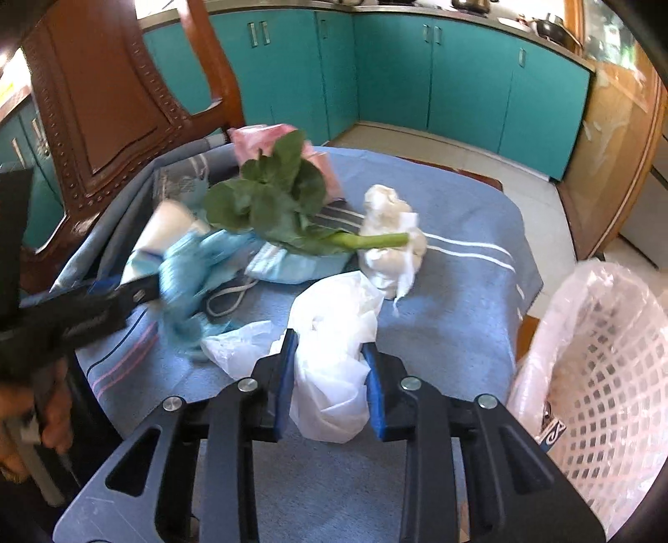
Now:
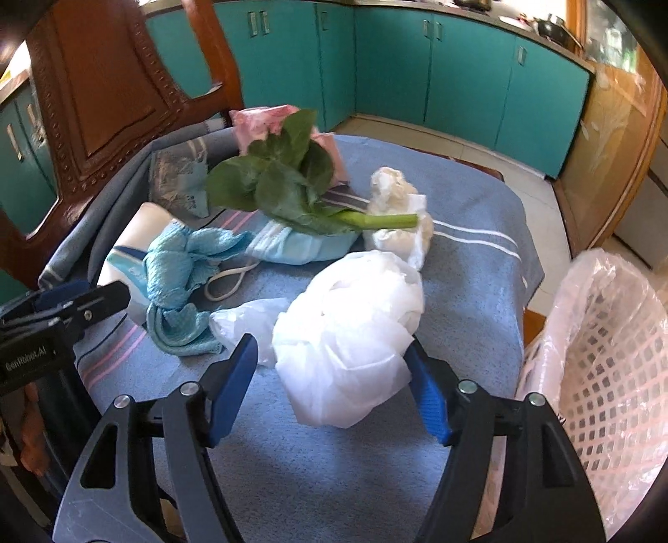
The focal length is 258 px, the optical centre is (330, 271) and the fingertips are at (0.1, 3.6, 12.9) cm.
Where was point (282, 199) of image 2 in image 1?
[275, 222]
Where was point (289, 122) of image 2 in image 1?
[280, 144]
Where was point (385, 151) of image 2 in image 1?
[383, 164]
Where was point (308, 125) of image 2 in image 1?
[300, 146]
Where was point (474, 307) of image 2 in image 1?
[465, 321]
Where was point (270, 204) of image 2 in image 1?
[264, 227]
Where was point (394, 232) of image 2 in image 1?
[386, 251]
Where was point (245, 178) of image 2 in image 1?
[240, 201]
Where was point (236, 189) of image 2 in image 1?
[231, 212]
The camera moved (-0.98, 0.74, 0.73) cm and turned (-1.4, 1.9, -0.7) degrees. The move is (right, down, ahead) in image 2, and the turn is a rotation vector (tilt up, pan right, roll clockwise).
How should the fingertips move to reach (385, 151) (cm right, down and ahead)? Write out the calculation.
In image 1: (383, 164)
Lens distortion: too large to triangulate
Depth ≈ 26.1 cm
Right of the camera ≈ 6.1 cm
Down from the camera ≈ -13.3 cm
From the fingertips = (right, down, depth) − fingertips = (6.1, -13.3, 26.1) − (0.1, 3.6, 12.9) = (6.0, -16.9, 13.2) cm
Would the fingertips close on that exact spot? no
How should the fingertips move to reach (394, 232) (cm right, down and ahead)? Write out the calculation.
In image 1: (386, 251)
Lens distortion: too large to triangulate
Depth ≈ 14.6 cm
Right of the camera ≈ 3.8 cm
Down from the camera ≈ -2.3 cm
From the fingertips = (right, down, depth) − fingertips = (3.8, -2.3, 14.6) − (0.1, 3.6, 12.9) = (3.7, -5.9, 1.7) cm
Would the fingertips close on that exact spot? no
